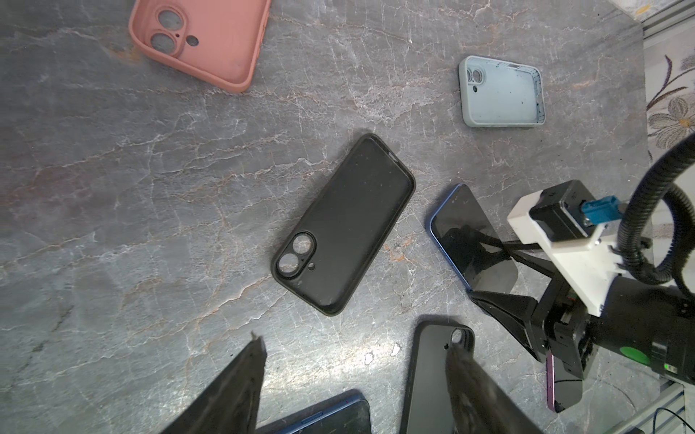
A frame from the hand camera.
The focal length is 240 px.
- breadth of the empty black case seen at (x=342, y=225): 76 mm.
